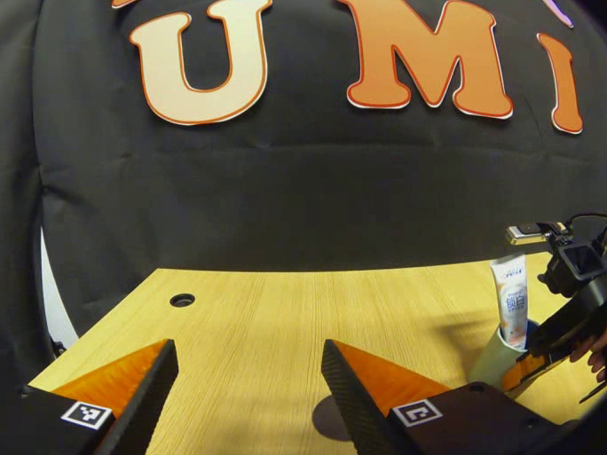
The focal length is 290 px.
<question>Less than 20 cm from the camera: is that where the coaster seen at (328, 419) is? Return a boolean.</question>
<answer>False</answer>
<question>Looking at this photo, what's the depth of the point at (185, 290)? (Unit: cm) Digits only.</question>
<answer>57.6</answer>
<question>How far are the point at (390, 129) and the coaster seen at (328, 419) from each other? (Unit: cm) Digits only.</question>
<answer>54.9</answer>
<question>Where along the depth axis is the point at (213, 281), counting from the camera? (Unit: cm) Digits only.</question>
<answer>62.0</answer>
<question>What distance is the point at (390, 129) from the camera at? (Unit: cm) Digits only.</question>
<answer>51.2</answer>
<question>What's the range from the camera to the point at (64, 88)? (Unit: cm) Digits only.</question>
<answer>41.9</answer>
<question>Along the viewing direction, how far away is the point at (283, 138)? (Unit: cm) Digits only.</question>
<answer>52.4</answer>
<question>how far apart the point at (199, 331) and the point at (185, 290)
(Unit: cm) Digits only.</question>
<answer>16.2</answer>
